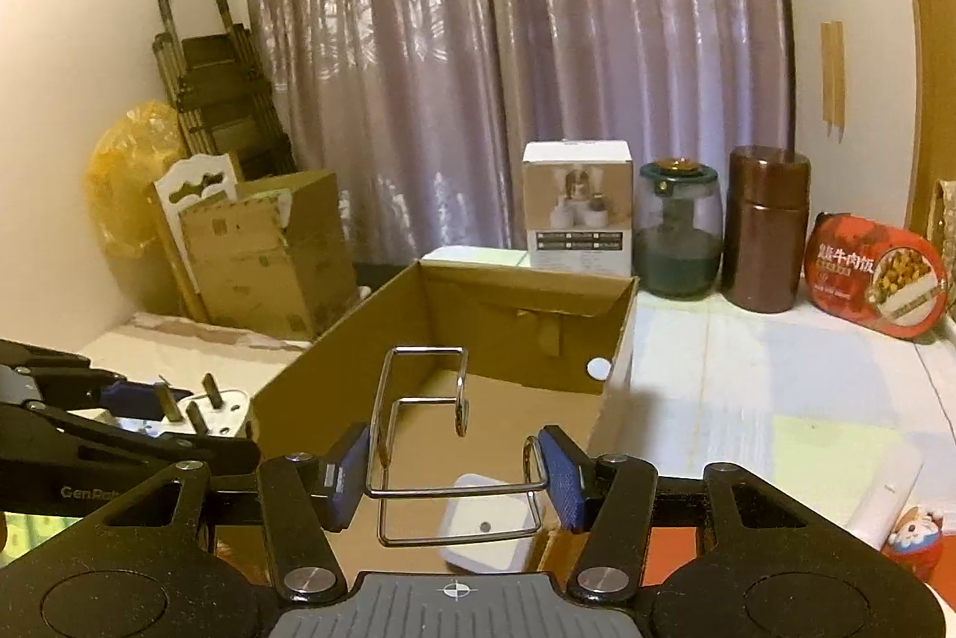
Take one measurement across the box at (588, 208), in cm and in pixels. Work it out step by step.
True size: about 13.1 cm
Opposite edges: (524, 208), (632, 208)
Size in pixels = 632 - 524 = 108 px
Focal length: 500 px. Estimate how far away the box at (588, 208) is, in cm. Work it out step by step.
Distance = focal length * true size / size in pixels = 500 * 13.1 / 108 = 60.6 cm
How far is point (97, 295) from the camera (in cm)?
131.7
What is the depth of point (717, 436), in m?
0.388
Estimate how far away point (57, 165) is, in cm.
110.8
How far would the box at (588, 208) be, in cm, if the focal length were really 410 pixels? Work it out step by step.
Distance = focal length * true size / size in pixels = 410 * 13.1 / 108 = 49.7 cm
